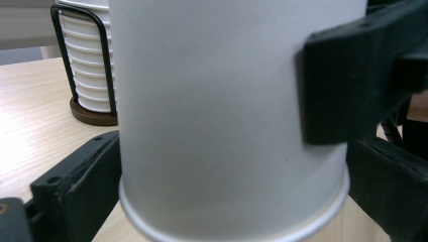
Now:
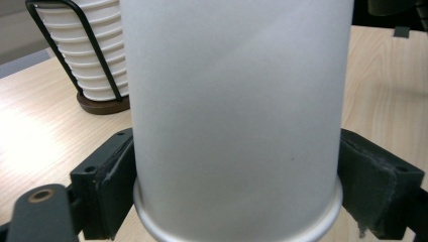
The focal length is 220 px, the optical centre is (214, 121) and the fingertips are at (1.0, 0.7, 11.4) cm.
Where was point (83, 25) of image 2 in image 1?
[100, 39]
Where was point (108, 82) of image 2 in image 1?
[108, 95]
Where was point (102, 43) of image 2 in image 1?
[112, 59]
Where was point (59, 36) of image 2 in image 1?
[72, 43]
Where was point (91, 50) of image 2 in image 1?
[101, 63]
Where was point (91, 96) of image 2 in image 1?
[85, 104]
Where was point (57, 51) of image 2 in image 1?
[65, 56]
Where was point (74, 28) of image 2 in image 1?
[90, 40]
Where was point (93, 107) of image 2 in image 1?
[85, 115]
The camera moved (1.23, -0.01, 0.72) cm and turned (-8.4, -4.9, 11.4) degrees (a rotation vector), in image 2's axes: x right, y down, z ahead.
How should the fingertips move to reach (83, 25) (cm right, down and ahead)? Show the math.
Same point in image 1: (100, 39)
Lens distortion: small
Without the rotation = (100, 39) rotated by (8.4, 4.9, -11.4) degrees = (100, 28)
Shift in x = 100 - 83 = 17 px
Pixels from centre = 100 - 214 = -114 px
Depth = (focal length · move right - pixels from centre · move ahead) / shift = (220 · 1.23 - (-114) · 0.72) / 17 = (270.6 - (-82.08)) / 17 = 352.68 / 17 = 20.7 cm
Right of the camera ≈ -12.4 cm
Down from the camera ≈ -9.2 cm
Offset = (right, down, depth) - fingertips = (-12.4, -9.2, 20.7) - (1.0, 0.7, 11.4) = (-13.4, -9.9, 9.3) cm
Between the fingers? no
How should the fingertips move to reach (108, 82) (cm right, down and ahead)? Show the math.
Same point in image 1: (108, 95)
Lens distortion: small
Without the rotation = (108, 95) rotated by (8.4, 4.9, -11.4) degrees = (122, 83)
Shift in x = 122 - 108 = 14 px
Pixels from centre = 122 - 214 = -92 px
Depth = (focal length · move right - pixels from centre · move ahead) / shift = (220 · 1.23 - (-92) · 0.72) / 14 = (270.6 - (-66.24)) / 14 = 336.84 / 14 = 24.1 cm
Right of the camera = (x - centre x) · depth / focal length = (108 - 214) · 24.1 / 220 = -11.6 cm
Down from the camera = (y - centre y) · depth / focal length = (82 - 121) · 24.1 / 220 = -4.3 cm
Offset = (right, down, depth) - fingertips = (-11.6, -4.3, 24.1) - (1.0, 0.7, 11.4) = (-12.6, -5.0, 12.7) cm
Between the fingers? no
